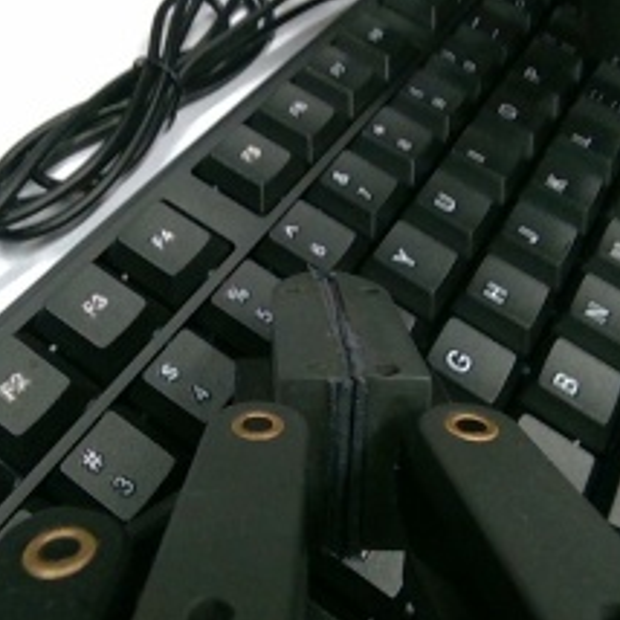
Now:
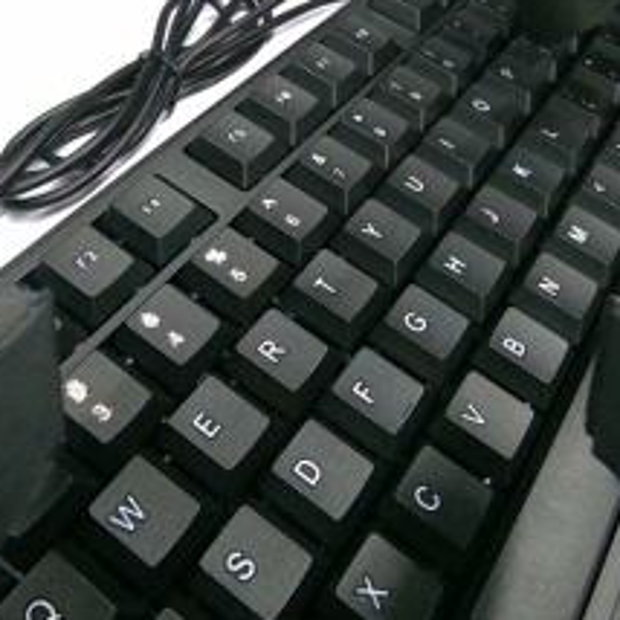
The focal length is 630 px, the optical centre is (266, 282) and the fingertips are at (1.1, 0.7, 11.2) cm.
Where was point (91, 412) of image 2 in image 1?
[111, 486]
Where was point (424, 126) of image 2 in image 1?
[449, 136]
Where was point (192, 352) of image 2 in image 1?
[218, 407]
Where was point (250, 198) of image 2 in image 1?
[269, 224]
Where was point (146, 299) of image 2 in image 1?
[163, 347]
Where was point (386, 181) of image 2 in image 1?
[414, 200]
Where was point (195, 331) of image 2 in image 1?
[219, 383]
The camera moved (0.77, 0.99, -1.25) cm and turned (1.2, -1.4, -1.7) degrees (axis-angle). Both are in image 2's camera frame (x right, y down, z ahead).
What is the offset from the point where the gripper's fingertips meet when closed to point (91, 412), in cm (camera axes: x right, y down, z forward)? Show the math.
Same point in image 1: (111, 486)
Lens distortion: small
With the camera's turn undone = (111, 486) rotated by (-1.2, 1.4, 1.7) degrees = (120, 495)
Parallax in y = 495 - 412 = 83 px
Pixels from centre = 495 - 282 = 213 px
Depth = (focal length · move down - pixels from centre · move ahead) / parallax = (630 · 0.99 - 213 · (-1.25)) / 83 = (623.7 - (-266.25)) / 83 = 889.95 / 83 = 10.7 cm
Right of the camera = (x - centre x) · depth / focal length = (91 - 266) · 10.7 / 630 = -3.0 cm
Down from the camera = (y - centre y) · depth / focal length = (412 - 282) · 10.7 / 630 = 2.2 cm
From the fingertips = (right, down, depth) - fingertips = (-3.0, 2.2, 10.7) - (1.1, 0.7, 11.2) = (-4.1, 1.5, -0.5) cm
Between the fingers? maybe
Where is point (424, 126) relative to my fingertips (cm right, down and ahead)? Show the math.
Same point in image 1: (449, 136)
Lens distortion: small
With the camera's turn undone = (449, 136) rotated by (-1.2, 1.4, 1.7) degrees = (469, 155)
Parallax in x = 469 - 424 = 45 px
Pixels from centre = 469 - 266 = 203 px
Depth = (focal length · move right - pixels from centre · move ahead) / parallax = (630 · 0.77 - 203 · (-1.25)) / 45 = (485.1 - (-253.75)) / 45 = 738.85 / 45 = 16.4 cm
Right of the camera = (x - centre x) · depth / focal length = (424 - 266) · 16.4 / 630 = 4.1 cm
Down from the camera = (y - centre y) · depth / focal length = (126 - 282) · 16.4 / 630 = -4.1 cm
From the fingertips = (right, down, depth) - fingertips = (4.1, -4.1, 16.4) - (1.1, 0.7, 11.2) = (3.0, -4.8, 5.2) cm
Between the fingers? no
